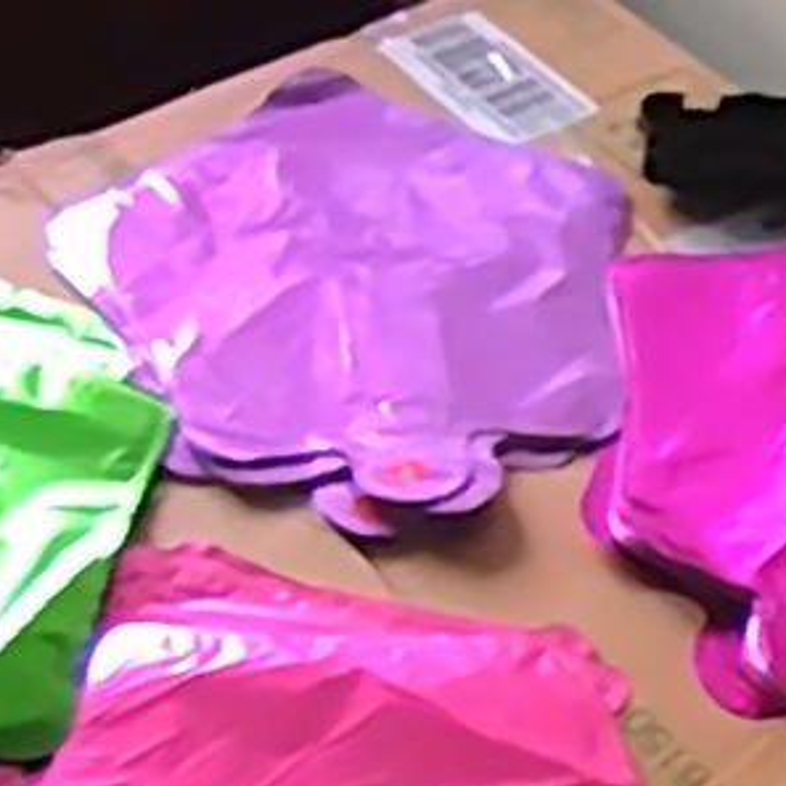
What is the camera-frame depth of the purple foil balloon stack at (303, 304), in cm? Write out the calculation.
Edge pixels: (47, 231), (629, 231)
Actual size across the view: about 24.2 cm
Size in the image = 629 - 47 = 582 px
Focal length: about 1640 px
Distance = focal length * actual size / size in the image = 1640 * 24.2 / 582 = 68.2 cm
